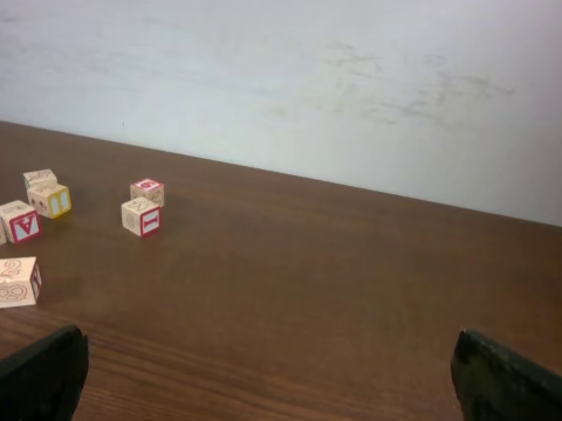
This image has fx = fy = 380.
Q: How far must you still advance to be level with the square-set tan block seen at x=15, y=281 (centimetres)? Format: JSON
A: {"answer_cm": 17.8}
Q: Which way should the end effector shift to line up with the square-set tan block seen at x=15, y=281, left or right? Format: JSON
A: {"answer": "left"}
